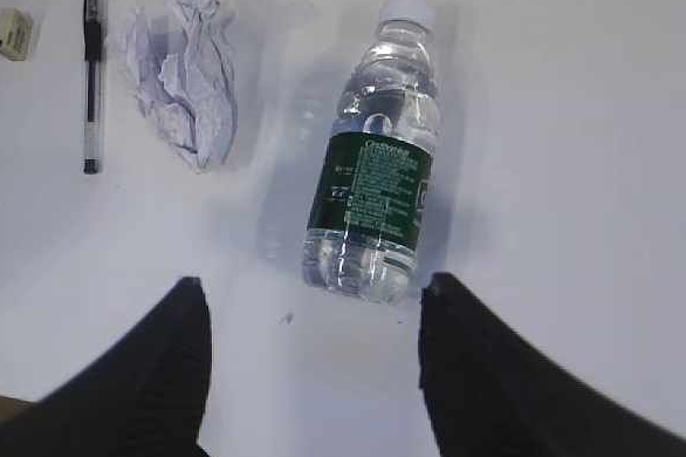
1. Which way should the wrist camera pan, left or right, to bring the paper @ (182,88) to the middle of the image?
left
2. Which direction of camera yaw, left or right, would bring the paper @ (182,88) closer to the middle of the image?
left
